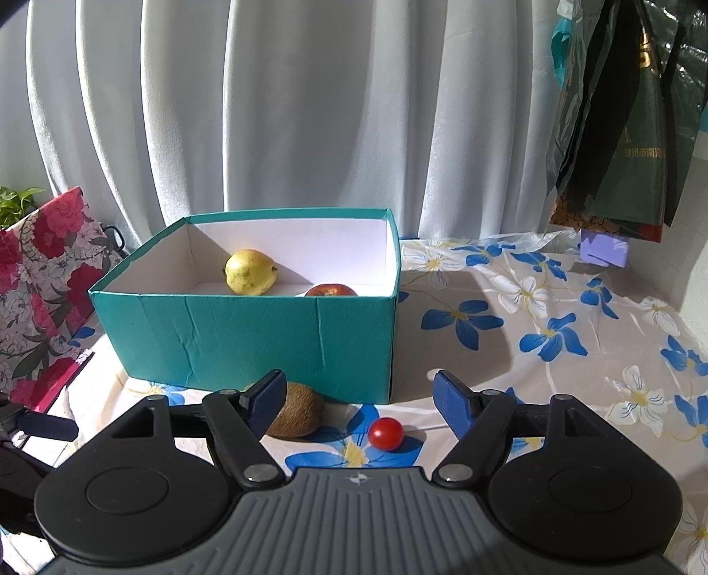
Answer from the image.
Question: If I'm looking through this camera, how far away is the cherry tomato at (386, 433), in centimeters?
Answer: Approximately 23.0 centimeters

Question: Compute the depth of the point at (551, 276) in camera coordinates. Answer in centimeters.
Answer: Approximately 46.9 centimeters

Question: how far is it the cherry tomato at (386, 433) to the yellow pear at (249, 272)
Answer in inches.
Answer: Approximately 10.2 inches

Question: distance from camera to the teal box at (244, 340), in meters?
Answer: Approximately 0.244 meters

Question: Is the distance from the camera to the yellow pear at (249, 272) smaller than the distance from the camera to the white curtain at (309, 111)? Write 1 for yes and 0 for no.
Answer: 1

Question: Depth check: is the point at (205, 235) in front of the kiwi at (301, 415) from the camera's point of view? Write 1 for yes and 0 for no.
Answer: 0

